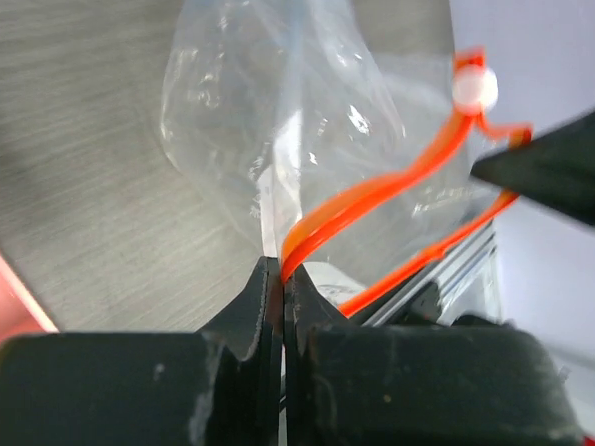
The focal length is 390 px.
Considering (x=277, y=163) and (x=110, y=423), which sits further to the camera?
(x=277, y=163)

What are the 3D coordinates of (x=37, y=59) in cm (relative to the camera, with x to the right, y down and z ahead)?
(-18.5, -11.6, 27.1)

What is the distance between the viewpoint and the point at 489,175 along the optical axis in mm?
254

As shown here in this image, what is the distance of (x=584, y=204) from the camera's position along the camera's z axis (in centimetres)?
23.3

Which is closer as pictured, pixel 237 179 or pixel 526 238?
pixel 237 179

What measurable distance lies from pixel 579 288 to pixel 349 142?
0.536 m

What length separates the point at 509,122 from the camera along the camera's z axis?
2.132 feet

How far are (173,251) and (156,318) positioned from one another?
6.2 cm

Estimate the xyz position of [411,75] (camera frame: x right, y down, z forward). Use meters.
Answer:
(0.160, -0.207, 0.549)

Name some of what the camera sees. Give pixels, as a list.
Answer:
- zipper [390, 186]

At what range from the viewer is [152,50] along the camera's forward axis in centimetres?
32.1

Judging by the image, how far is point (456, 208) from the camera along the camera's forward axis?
67.5 centimetres

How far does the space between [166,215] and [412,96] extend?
390 millimetres

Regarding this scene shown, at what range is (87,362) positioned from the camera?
32 millimetres

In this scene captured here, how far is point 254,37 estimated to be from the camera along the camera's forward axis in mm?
382

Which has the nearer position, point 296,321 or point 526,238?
point 296,321

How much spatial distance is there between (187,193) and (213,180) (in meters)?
0.029

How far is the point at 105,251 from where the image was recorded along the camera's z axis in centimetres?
31.7
